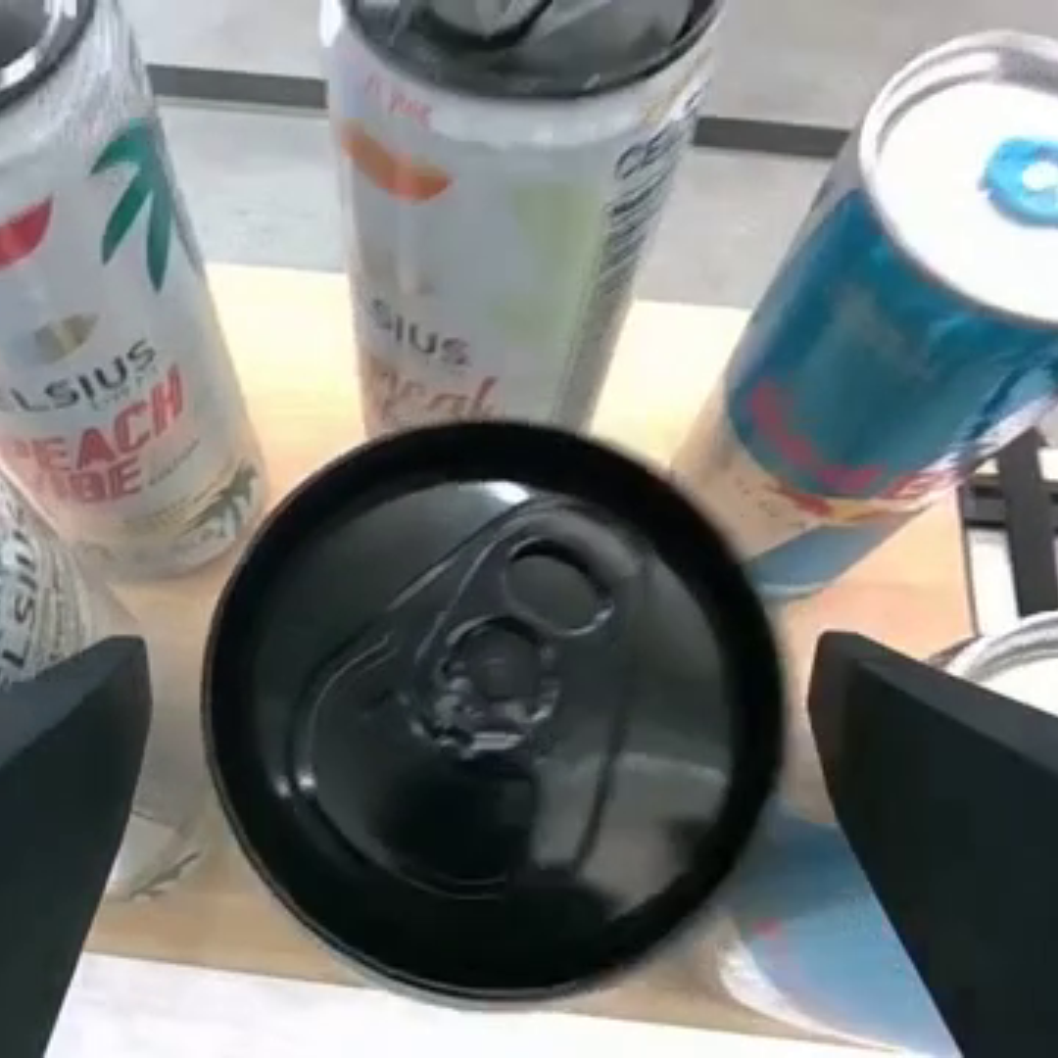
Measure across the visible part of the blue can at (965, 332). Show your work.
Physical span ≈ 5.2 cm
Edge pixels: (828, 172), (1040, 420)
Apparent span = √((1040 - 828)² + (420 - 172)²) = 326 px
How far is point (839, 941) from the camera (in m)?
0.130
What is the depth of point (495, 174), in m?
0.127
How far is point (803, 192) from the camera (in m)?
1.539
